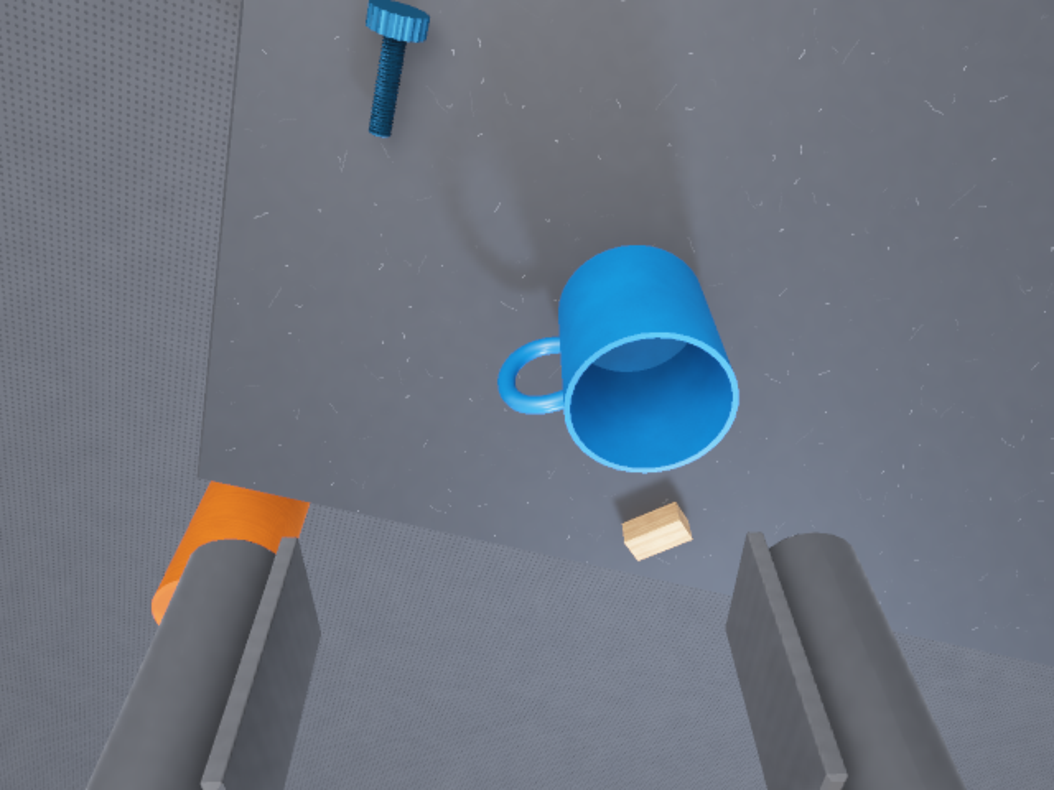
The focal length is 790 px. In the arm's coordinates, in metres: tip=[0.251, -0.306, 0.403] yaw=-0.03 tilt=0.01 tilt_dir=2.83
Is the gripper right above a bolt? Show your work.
Bolt: pixel (392, 56)
Going straight down, the gripper lands at: (527, 49)
Offset right in the picture ≈ -0.064 m
Offset up in the picture ≈ 0.000 m
Picture right, in the arm's axes = (cos(yaw), sin(yaw)) = (cos(-0.03), sin(-0.03)) = (1.000, -0.030)
Picture up, in the arm's axes = (-sin(yaw), cos(yaw)) = (0.030, 1.000)
Move = offset right · picture right + offset up · picture up = -0.064 · (1.000, -0.030) + 0.000 · (0.030, 1.000) = (-0.064, 0.002) m
New position = tip + move = (0.251, -0.306) + (-0.064, 0.002) = (0.187, -0.304) m
Distance to move = √((-0.064)² + 0.002²) = 0.064 m
Lined up (within 0.02 m)? 0.064 ≥ 0.02, so no
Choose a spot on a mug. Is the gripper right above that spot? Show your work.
Mug: pixel (639, 381)
Going straight down, the gripper lands at: (527, 49)
Offset right in the picture ≈ 0.070 m
Offset up in the picture ≈ -0.189 m
Picture right, in the arm's axes = (cos(yaw), sin(yaw)) = (cos(-0.03), sin(-0.03)) = (1.000, -0.030)
Picture up, in the arm's axes = (-sin(yaw), cos(yaw)) = (0.030, 1.000)
Move = offset right · picture right + offset up · picture up = 0.070 · (1.000, -0.030) + (-0.189) · (0.030, 1.000) = (0.064, -0.191) m
New position = tip + move = (0.251, -0.306) + (0.064, -0.191) = (0.315, -0.497) m
Distance to move = √(0.064² + (-0.191)²) = 0.201 m
Lined up (within 0.02 m)? 0.201 ≥ 0.02, so no
